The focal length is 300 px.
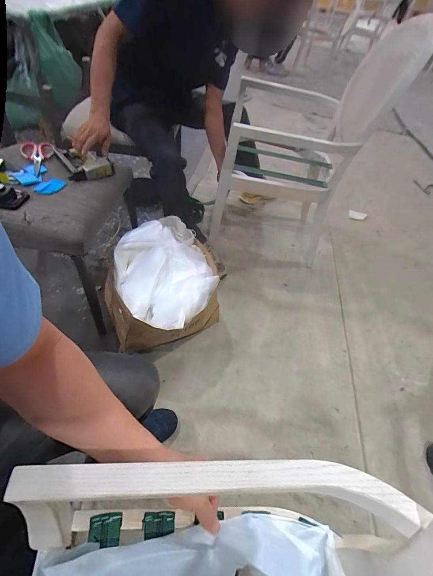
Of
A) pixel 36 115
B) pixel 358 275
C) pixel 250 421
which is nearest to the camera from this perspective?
pixel 250 421

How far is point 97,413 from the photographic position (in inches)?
15.35

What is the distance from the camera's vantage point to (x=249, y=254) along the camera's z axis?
1.528 metres

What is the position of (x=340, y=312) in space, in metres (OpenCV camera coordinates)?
(0.556, 0.108, 1.334)

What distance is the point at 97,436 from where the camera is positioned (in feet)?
1.258

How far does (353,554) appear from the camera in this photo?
0.412 metres

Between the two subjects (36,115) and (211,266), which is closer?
(211,266)

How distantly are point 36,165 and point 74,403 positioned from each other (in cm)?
88.9

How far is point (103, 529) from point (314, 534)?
1.044 ft

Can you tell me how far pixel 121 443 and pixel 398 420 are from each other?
1.032 m

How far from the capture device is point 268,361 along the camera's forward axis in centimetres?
111.8

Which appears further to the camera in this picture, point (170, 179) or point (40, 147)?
point (170, 179)

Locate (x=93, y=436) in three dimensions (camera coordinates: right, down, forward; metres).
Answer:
(-0.158, 0.191, 0.382)

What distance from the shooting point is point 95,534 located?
1.385 feet

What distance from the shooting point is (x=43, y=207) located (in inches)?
32.09

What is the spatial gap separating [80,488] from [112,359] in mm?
215

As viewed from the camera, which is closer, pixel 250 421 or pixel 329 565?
pixel 329 565

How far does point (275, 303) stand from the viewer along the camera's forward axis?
4.347 ft

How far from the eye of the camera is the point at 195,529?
1.425ft

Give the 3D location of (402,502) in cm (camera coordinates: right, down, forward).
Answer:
(21.5, 24.7, 34.2)

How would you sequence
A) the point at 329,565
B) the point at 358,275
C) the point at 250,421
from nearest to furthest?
1. the point at 329,565
2. the point at 250,421
3. the point at 358,275

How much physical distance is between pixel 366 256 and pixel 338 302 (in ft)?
1.368

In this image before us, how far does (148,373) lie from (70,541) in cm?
24.8
